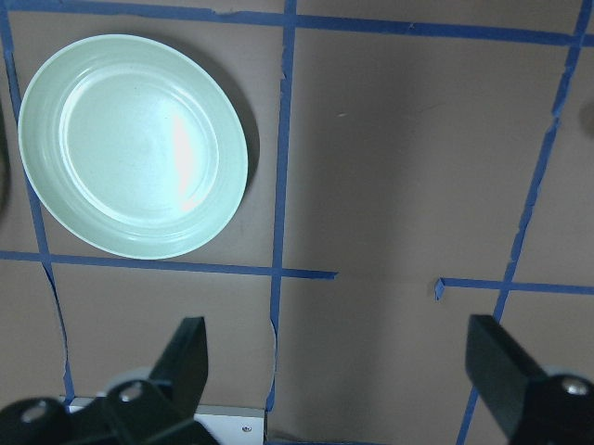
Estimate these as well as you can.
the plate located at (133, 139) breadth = 19.6 centimetres
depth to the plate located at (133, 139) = 38.8 centimetres
